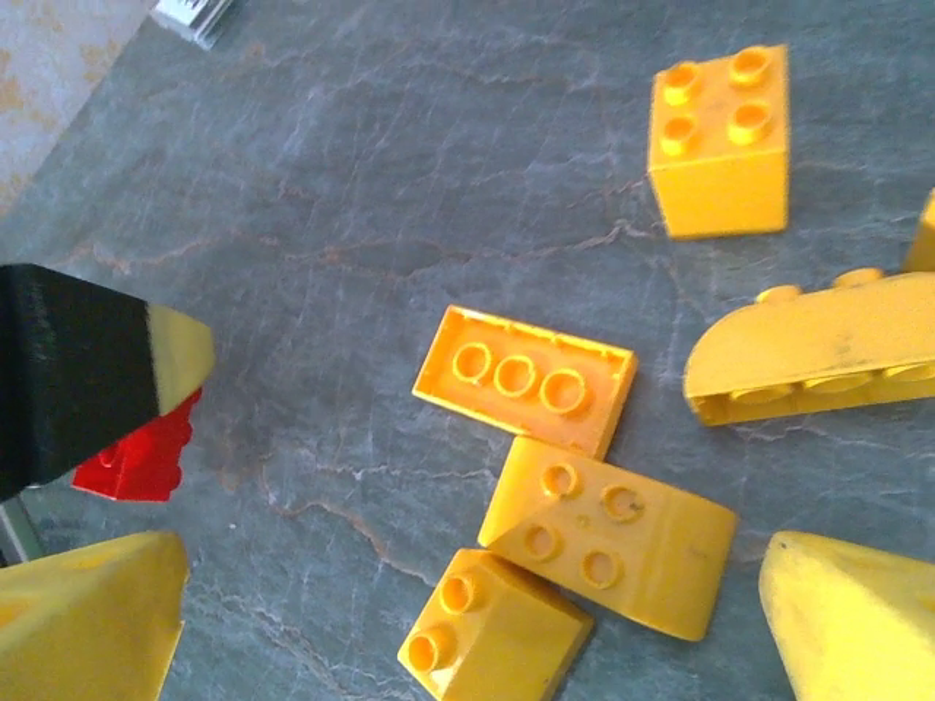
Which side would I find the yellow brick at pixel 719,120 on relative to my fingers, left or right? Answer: Right
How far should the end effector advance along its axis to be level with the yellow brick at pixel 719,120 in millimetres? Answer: 82 mm
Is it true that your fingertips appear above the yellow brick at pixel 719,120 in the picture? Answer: No
